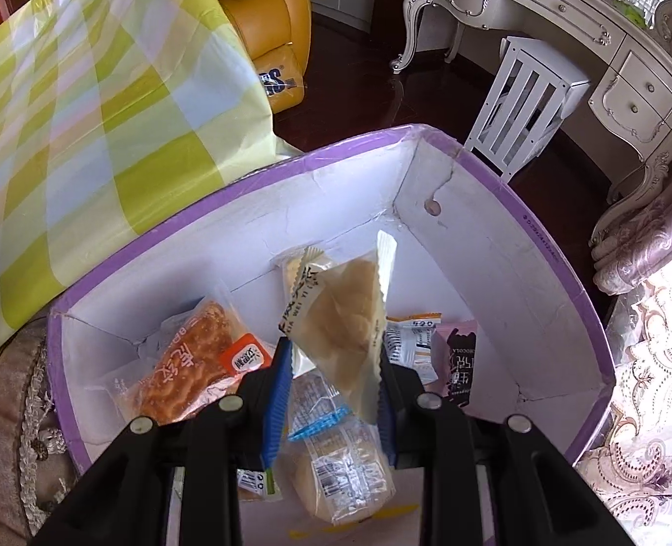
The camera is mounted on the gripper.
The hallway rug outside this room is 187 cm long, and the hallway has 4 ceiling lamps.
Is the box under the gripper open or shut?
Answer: The box is open at the top, so its contents can be seen.
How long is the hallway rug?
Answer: The hallway rug is 187 cm long.
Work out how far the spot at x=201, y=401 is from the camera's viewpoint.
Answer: Around 14.8 centimeters.
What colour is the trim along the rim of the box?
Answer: Purple.
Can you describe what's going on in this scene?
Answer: A black two-fingered gripper is holding a clear-wrapped snack above a white box that has several other packaged foods inside. Around the box are a checked cloth, a yellow piece of padded furniture or similar object, and an ornate pale desk on a dark, shiny floor.
